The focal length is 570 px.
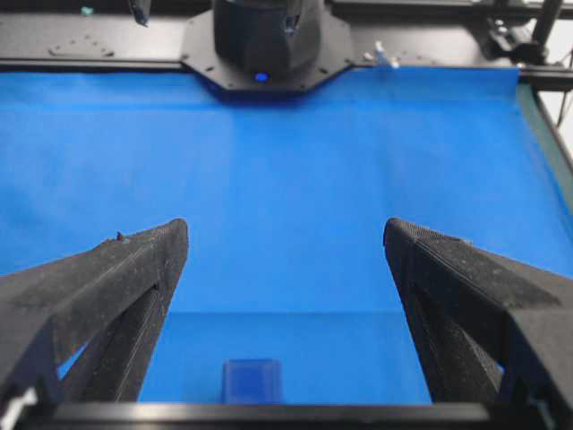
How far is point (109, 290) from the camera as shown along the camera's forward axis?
0.113 metres

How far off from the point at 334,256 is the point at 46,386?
407 mm

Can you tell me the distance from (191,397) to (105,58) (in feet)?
1.406

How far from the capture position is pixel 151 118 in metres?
0.604

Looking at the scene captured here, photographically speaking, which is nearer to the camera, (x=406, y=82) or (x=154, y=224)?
(x=154, y=224)

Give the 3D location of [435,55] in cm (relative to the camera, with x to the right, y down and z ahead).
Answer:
(19.9, -19.5, 71.4)

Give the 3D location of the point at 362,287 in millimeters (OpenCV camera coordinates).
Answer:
(70, 62, 468)

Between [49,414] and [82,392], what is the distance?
0.111ft

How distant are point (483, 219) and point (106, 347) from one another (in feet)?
1.489

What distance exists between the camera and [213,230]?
1.652 feet

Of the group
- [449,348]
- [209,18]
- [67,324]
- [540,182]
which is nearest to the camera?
[67,324]

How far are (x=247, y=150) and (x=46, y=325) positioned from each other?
0.491 m

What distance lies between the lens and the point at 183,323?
17.31 inches

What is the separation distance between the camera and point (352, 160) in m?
0.571

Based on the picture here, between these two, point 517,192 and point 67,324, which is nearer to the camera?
point 67,324

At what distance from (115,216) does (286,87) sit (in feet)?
0.767

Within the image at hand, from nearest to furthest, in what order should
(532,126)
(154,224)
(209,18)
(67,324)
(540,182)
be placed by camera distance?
1. (67,324)
2. (154,224)
3. (540,182)
4. (532,126)
5. (209,18)

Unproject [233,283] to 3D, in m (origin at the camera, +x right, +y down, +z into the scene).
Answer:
(-0.036, 0.059, 0.466)

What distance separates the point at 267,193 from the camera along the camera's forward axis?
0.537 m

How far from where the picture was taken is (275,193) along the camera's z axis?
0.536 meters

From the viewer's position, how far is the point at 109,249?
130mm

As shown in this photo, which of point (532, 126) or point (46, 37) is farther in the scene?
point (46, 37)

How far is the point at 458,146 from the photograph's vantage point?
591 millimetres
